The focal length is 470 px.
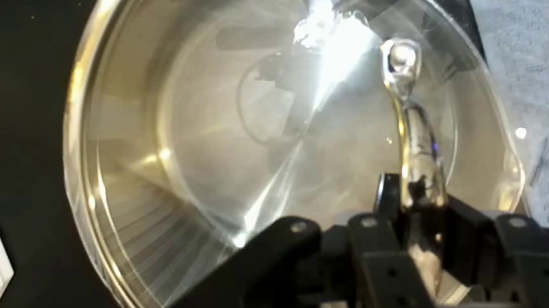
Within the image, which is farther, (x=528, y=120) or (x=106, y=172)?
(x=528, y=120)

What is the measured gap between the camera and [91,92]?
188 millimetres

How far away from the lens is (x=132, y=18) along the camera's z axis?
186 mm

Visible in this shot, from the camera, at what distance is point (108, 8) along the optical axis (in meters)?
0.176

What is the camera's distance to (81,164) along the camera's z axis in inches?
7.72

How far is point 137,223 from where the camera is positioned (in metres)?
0.218

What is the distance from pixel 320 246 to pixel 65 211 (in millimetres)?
377

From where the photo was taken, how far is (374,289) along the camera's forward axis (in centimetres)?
9.0

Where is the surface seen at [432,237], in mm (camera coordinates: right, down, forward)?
(47, 25, 135)

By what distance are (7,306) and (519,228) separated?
0.503m

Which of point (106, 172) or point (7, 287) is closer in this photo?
point (106, 172)

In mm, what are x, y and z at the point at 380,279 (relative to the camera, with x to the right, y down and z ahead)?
(22, 26, 95)

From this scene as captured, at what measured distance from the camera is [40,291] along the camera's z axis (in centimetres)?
46.8

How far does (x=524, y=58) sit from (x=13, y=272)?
48.4 cm

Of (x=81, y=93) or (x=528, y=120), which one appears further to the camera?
(x=528, y=120)

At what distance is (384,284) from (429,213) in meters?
0.052

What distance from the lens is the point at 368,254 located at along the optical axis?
0.105 m

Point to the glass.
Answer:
(290, 96)
